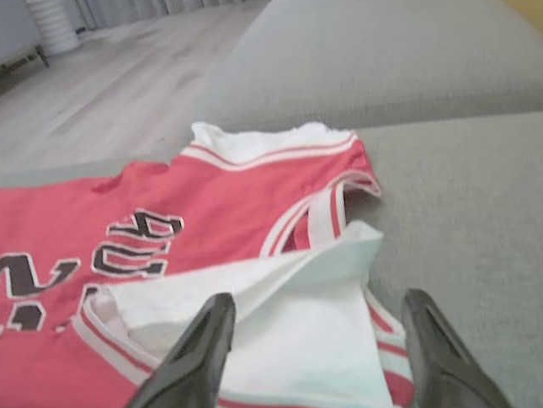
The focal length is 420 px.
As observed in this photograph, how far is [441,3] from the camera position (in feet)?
2.502

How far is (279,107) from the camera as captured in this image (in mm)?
576

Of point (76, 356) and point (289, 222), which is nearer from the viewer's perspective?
point (76, 356)

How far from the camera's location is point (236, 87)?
2.090ft

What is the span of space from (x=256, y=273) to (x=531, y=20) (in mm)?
807

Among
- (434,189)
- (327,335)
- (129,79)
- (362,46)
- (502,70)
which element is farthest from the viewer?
(129,79)

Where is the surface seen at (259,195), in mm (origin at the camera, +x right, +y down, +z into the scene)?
(-8, -5, 298)

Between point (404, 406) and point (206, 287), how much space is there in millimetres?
104

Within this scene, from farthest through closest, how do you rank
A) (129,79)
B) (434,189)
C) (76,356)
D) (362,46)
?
(129,79) > (362,46) > (434,189) > (76,356)

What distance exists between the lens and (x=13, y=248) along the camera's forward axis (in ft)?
1.052

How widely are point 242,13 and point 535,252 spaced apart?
3.196 meters

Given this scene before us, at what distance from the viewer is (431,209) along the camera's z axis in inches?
9.99

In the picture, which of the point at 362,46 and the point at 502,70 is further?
the point at 362,46

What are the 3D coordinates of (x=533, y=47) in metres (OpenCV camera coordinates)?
(0.354, -0.212, 0.562)

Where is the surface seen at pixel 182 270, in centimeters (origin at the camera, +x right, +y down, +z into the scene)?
(-5.1, 3.8, 24.3)

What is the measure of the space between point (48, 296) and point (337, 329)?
183 mm

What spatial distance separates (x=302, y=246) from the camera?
0.237m

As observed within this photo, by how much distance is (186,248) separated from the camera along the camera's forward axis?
0.257 m

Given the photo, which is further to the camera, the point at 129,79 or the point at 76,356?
the point at 129,79

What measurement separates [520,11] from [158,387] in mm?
976

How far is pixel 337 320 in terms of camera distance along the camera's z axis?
0.173 m

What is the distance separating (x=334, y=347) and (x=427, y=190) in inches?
5.90

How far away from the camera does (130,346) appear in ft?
0.590
